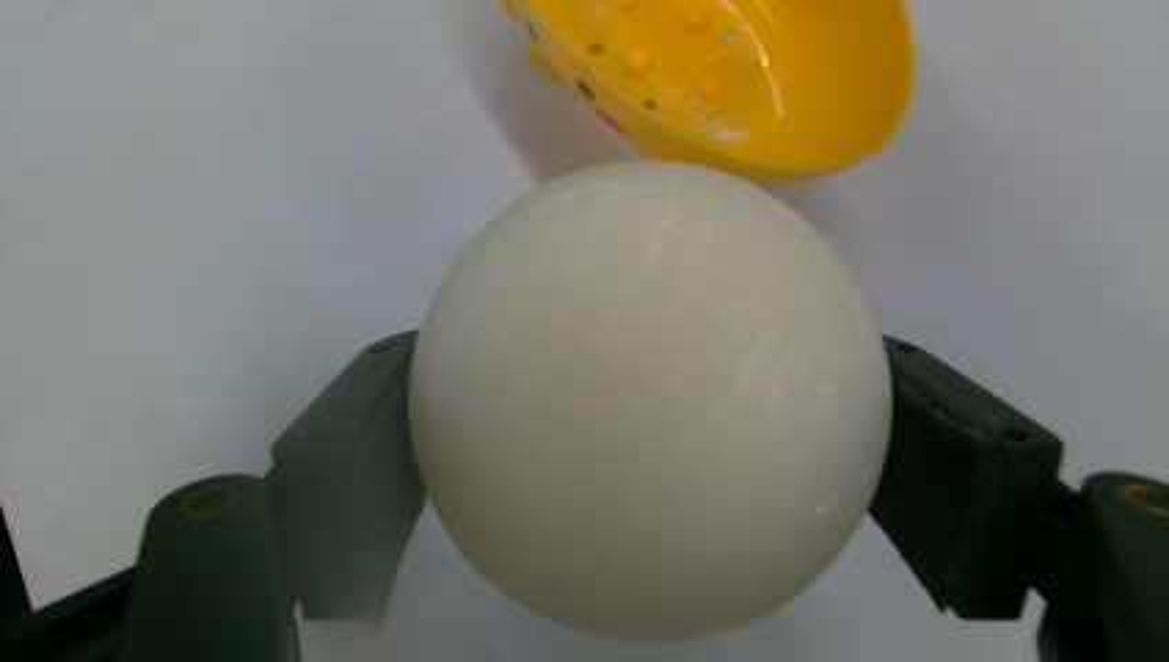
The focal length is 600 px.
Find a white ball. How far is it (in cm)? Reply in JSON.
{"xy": [652, 379], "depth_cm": 6.4}
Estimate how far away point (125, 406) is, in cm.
17.9
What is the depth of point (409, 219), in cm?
18.7
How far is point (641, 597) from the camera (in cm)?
6.7
